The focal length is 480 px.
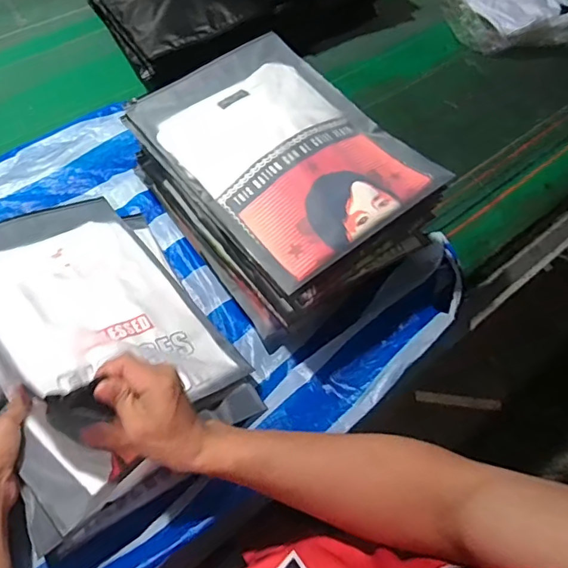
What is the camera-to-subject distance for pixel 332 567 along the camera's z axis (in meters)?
0.446

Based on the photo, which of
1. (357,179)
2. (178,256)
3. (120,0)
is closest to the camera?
(357,179)

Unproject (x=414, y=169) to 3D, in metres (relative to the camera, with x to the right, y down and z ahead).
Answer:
(0.154, -0.143, 0.597)

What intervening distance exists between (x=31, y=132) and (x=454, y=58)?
85.1cm

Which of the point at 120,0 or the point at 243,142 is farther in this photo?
the point at 120,0

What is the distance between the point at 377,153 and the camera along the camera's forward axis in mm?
604

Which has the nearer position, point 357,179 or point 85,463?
point 85,463

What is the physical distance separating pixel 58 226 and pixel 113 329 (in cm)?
19.0

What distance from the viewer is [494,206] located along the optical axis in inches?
33.12

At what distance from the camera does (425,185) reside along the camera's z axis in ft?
1.878

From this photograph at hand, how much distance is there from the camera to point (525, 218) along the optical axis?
2.855 ft

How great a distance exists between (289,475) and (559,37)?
1.015 m

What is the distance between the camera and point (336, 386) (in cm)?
61.4

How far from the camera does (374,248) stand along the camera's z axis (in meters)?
0.619

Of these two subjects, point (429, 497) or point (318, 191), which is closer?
point (429, 497)

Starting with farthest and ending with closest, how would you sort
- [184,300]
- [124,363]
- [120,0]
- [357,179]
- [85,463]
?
[120,0]
[184,300]
[357,179]
[85,463]
[124,363]

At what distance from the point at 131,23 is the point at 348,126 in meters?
0.482

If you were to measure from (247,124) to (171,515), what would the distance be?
0.457 m

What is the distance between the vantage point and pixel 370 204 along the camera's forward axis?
549mm

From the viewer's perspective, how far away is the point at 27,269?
52.7 cm

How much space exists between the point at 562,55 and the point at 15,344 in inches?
44.24

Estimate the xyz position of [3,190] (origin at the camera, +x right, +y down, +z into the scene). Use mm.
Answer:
(-438, -145, 672)

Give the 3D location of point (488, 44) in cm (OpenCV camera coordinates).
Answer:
(40.7, -49.0, 98.6)
